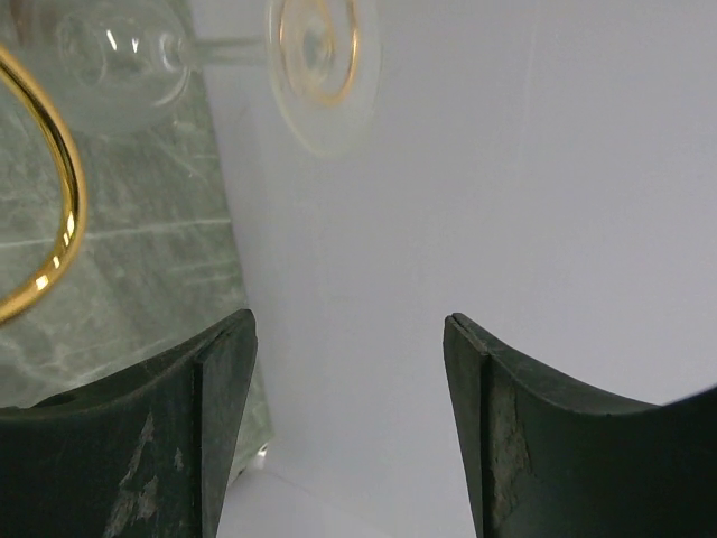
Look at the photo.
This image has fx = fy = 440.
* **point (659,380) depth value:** 31.5 centimeters
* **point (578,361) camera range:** 34.2 centimeters
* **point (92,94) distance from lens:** 32.9 centimeters
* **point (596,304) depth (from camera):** 31.8 centimeters
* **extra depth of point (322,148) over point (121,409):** 32.0 centimeters
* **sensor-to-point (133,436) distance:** 6.7 centimeters
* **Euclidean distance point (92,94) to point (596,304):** 40.6 centimeters
